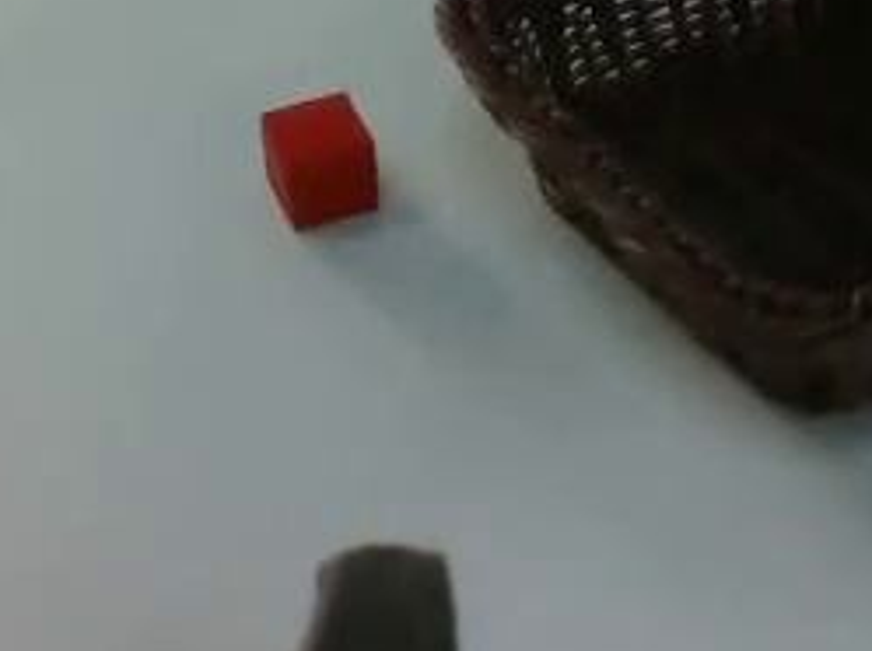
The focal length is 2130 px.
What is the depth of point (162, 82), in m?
0.736
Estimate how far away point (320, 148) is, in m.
0.658
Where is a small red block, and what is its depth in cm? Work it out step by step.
Location: (316, 145)
Edge pixels: (306, 101), (336, 220)
Size in the image = √((336 − 306)² + (220 − 101)²) = 123 px
Actual size ≈ 3.9 cm
Depth = focal length × actual size / size in the image = 2130 × 3.9 / 123 = 67.5 cm
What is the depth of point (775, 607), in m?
0.545
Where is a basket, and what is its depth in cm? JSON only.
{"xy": [698, 47], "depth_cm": 70.3}
